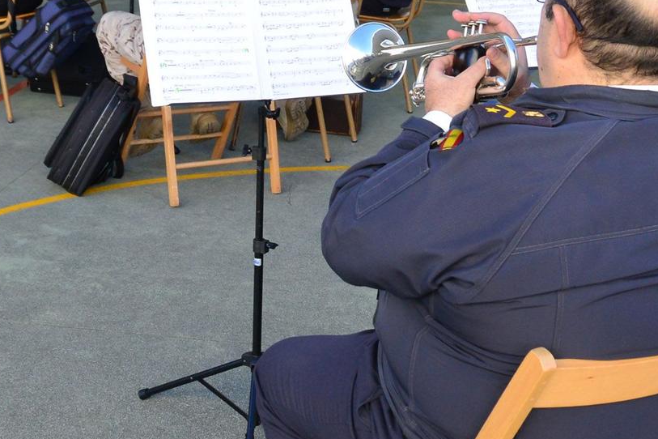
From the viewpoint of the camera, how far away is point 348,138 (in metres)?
6.00

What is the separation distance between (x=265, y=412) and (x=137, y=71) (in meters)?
2.91

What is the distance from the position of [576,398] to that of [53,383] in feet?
6.75

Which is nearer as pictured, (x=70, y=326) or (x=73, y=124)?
(x=70, y=326)

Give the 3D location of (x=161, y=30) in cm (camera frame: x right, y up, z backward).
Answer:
(-49, 55, -332)

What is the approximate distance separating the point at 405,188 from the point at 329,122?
168 inches

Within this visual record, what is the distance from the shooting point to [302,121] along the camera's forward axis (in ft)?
19.7

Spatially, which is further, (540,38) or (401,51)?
(401,51)

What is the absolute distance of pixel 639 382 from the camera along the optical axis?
1.81 meters

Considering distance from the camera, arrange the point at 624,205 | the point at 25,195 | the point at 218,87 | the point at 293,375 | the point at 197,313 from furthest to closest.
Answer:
1. the point at 25,195
2. the point at 197,313
3. the point at 218,87
4. the point at 293,375
5. the point at 624,205

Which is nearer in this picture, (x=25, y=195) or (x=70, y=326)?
(x=70, y=326)

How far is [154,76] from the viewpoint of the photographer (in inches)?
130

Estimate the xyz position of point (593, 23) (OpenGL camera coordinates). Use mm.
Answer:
(439, 326, -1893)

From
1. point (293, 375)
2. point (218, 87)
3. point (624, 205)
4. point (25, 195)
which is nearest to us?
point (624, 205)

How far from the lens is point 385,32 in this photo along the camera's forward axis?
2.64 metres

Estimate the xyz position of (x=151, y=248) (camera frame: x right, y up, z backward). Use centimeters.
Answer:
(-68, -11, -445)

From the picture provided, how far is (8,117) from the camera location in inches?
232

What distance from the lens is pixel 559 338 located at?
1844mm

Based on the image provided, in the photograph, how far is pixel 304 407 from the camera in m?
2.32

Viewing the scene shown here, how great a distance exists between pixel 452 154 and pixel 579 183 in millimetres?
207

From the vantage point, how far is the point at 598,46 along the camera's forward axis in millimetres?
1899

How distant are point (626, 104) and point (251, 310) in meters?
2.29

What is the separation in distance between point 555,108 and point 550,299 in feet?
1.03
